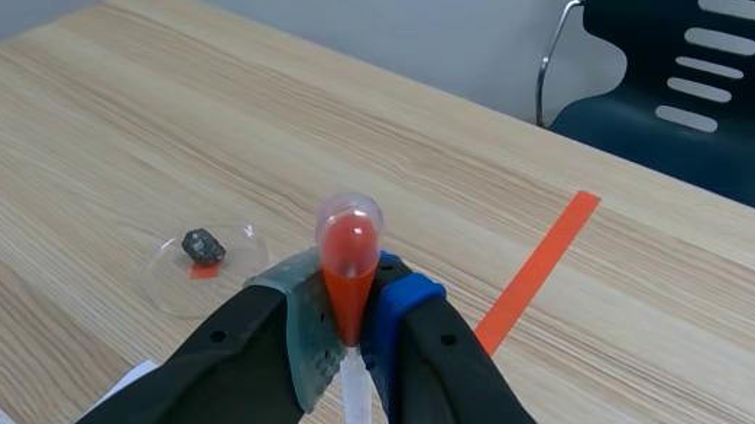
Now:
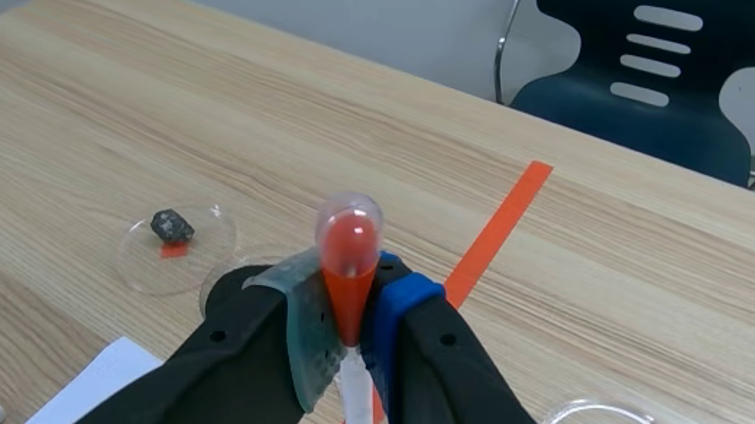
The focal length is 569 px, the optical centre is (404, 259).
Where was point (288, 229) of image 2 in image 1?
hidden
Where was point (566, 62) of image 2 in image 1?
[610, 84]
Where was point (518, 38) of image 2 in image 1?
[562, 58]
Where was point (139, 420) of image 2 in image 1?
on the gripper
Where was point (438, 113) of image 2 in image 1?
[481, 137]
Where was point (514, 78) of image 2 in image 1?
[555, 99]
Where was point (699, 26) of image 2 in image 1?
[754, 51]
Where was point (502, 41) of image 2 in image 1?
[546, 60]
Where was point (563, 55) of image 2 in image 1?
[608, 76]
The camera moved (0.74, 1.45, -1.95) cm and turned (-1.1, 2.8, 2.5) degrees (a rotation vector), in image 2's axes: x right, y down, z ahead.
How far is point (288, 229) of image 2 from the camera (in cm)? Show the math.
Same point in image 1: hidden, so can't triangulate
Depth ≈ 45.2 cm
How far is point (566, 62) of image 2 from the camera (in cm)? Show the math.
Same point in image 1: (610, 84)
Lens distortion: small
With the camera's turn undone = (610, 84) rotated by (1.1, -2.8, -2.5) degrees = (572, 67)
Disparity in x = 572 − 566 = 6 px, too small to triangulate
Depth ≈ 116.1 cm
